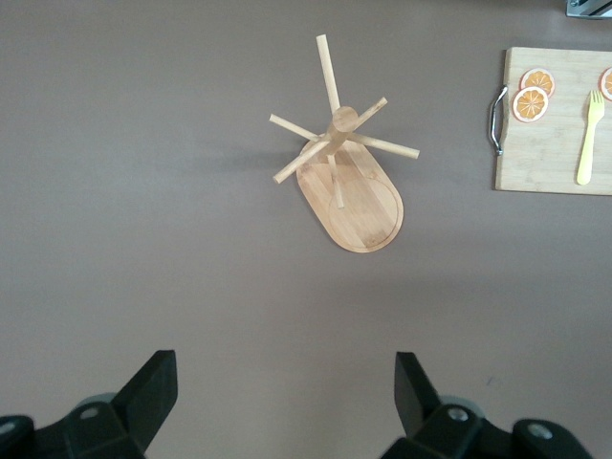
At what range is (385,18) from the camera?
61.9 centimetres

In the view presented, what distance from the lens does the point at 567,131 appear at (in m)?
0.630

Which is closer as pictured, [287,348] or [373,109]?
[373,109]

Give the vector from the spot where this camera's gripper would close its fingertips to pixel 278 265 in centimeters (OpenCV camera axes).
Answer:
(-4.2, -0.7, 48.3)

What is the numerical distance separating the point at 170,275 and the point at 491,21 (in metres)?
0.700

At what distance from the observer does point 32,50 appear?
60.1cm

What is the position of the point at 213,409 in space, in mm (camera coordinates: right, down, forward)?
(-172, 319, 667)

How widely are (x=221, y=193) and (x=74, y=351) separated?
1.253 feet

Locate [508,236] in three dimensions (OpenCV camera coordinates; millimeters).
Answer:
(356, 6, 659)

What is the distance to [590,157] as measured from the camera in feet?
2.069

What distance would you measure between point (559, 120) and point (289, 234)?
19.77 inches

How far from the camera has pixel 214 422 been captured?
0.669m

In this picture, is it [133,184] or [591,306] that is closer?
[133,184]

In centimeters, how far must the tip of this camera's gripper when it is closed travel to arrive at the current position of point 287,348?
51.8

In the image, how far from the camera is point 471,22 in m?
0.624

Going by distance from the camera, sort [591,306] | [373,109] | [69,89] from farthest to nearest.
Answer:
1. [591,306]
2. [69,89]
3. [373,109]

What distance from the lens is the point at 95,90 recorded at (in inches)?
24.02

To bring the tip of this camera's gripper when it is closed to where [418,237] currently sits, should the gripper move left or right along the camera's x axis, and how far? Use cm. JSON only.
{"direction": "right", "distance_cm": 20.3}

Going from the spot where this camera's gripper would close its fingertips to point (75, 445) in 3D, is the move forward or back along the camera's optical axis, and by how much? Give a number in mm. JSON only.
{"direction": "back", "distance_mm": 69}

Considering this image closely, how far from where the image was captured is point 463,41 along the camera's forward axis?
2.054 ft

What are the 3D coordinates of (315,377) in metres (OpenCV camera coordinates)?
(0.011, 0.259, 0.668)

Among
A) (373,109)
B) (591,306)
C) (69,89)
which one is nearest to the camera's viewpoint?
(373,109)

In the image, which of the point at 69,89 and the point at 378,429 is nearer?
the point at 69,89

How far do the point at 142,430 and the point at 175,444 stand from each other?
25.98 inches

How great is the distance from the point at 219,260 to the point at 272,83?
31.3 cm

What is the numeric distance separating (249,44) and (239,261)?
0.365 m

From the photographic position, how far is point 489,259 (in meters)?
0.661
